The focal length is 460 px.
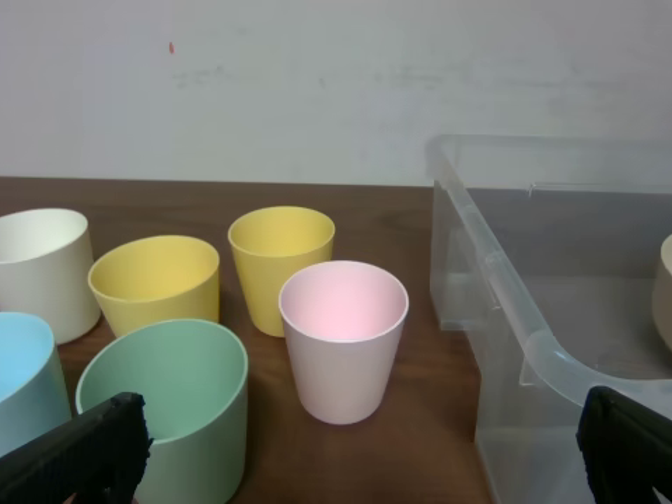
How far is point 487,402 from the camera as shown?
253 millimetres

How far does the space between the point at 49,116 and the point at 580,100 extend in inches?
25.45

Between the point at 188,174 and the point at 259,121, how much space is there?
123mm

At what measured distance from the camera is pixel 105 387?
227 millimetres

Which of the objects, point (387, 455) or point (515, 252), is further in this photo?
point (515, 252)

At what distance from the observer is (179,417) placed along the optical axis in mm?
272

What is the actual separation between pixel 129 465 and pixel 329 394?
182 millimetres

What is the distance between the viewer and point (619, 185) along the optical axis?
1.227ft

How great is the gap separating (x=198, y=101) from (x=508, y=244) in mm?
394

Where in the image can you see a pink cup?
[343,336]

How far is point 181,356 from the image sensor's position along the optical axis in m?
0.255

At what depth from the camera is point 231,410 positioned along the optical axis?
0.682 ft

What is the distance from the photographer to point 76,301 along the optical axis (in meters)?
0.340

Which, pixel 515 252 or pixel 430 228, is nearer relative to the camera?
pixel 515 252

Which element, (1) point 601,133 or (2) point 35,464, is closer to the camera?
(2) point 35,464

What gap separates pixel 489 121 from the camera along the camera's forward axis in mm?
548

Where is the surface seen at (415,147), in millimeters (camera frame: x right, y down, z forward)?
(100, -131, 571)

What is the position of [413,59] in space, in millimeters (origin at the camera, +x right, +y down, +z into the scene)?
(89, -220, 515)
